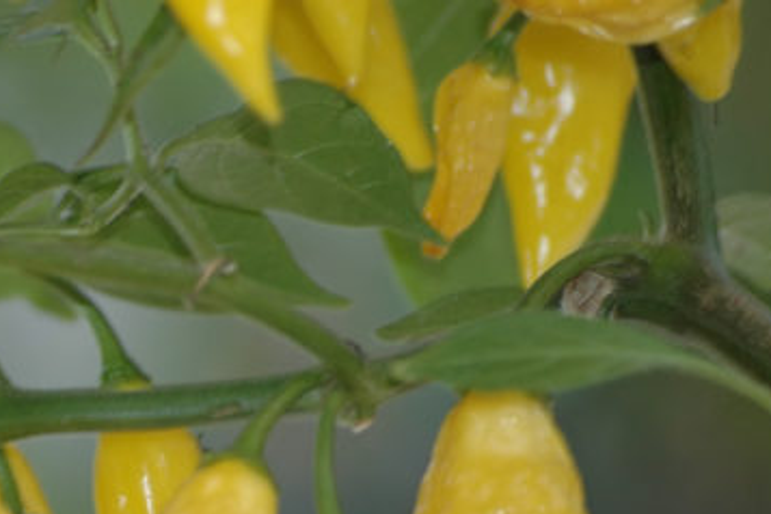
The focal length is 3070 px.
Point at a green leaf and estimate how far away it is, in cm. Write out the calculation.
Location: (547, 355)
Edges: (391, 363), (707, 359)
Span in pixels = sqrt((707 - 391)**2 + (363 - 359)**2) = 316 px
True span ~ 4.0 cm
Distance = focal length * true span / span in pixels = 3070 * 4.0 / 316 = 38.9 cm
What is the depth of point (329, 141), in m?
0.454
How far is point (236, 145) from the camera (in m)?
0.453
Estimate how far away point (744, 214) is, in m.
0.532
